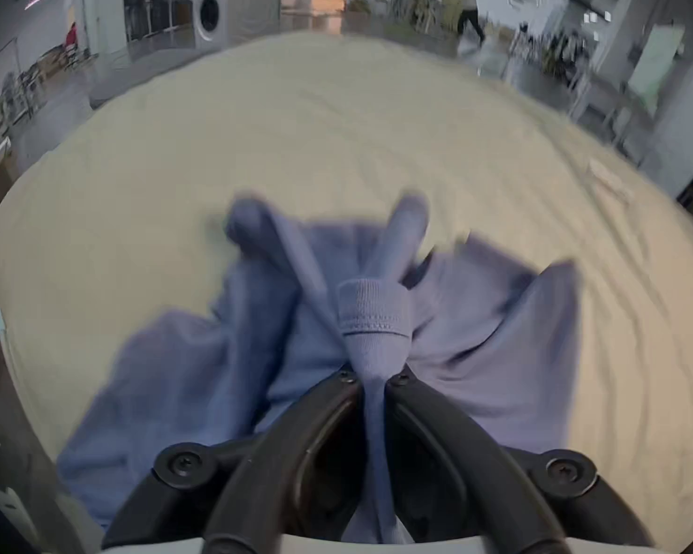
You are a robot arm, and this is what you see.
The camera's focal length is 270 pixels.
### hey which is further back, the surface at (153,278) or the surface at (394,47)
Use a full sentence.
Ranking the surface at (153,278) and the surface at (394,47) by depth, the farther comes out as the surface at (394,47).

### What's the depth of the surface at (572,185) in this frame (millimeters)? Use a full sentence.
Relative to the camera, the surface at (572,185) sits at a depth of 295mm.

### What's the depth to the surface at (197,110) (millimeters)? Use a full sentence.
Relative to the camera, the surface at (197,110) sits at a depth of 304mm.

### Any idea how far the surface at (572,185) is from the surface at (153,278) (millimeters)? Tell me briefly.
Straight-line distance, the surface at (572,185) to the surface at (153,278): 534mm.

